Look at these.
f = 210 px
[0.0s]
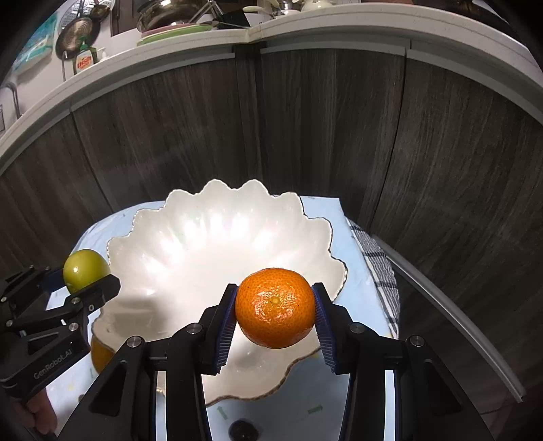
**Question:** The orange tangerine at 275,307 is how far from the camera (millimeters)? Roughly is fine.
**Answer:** about 90 mm

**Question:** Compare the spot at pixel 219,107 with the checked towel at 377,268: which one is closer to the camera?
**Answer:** the checked towel at 377,268

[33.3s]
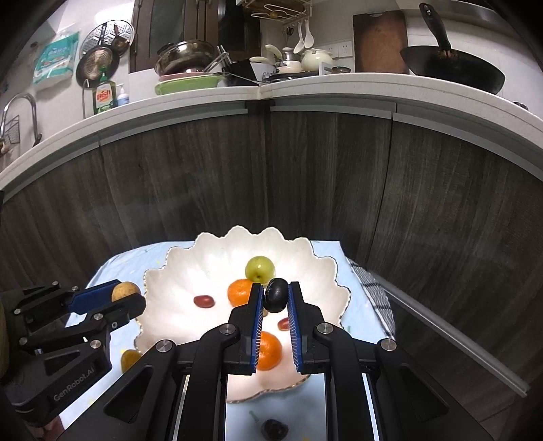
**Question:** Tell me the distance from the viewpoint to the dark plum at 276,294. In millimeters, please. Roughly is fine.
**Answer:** about 109 mm

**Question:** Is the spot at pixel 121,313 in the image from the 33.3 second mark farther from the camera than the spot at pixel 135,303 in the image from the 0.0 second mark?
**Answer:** no

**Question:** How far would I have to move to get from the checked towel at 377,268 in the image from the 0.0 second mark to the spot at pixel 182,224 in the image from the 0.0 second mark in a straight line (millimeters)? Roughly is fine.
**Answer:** about 282 mm

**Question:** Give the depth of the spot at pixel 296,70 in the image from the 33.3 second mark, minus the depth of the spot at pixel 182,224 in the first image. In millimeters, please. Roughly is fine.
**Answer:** 514 mm

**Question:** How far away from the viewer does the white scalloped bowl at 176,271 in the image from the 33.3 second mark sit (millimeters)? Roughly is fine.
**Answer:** about 309 mm

